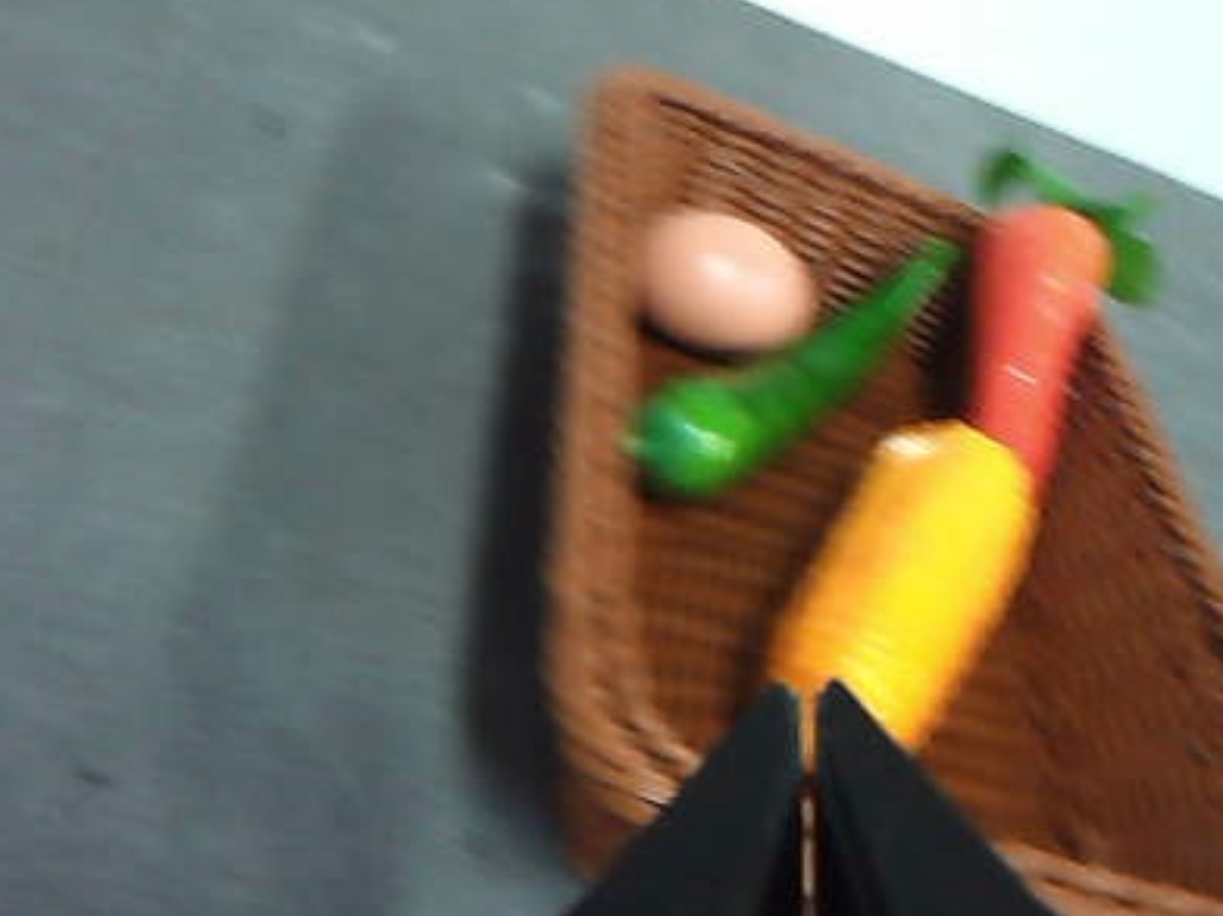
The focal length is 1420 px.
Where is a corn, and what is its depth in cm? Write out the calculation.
Location: (911, 583)
Edge pixels: (829, 530), (993, 621)
Size in the image = sqrt((993 - 829)**2 + (621 - 530)**2) = 188 px
Actual size ~ 4.7 cm
Distance = focal length * actual size / size in the image = 1420 * 4.7 / 188 = 35.5 cm
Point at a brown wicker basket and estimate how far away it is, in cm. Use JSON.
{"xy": [1193, 736], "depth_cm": 36.7}
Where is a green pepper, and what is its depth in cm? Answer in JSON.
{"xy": [771, 395], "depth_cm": 39.9}
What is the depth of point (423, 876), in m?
0.286
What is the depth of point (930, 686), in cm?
32.7
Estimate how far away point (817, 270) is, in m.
0.504
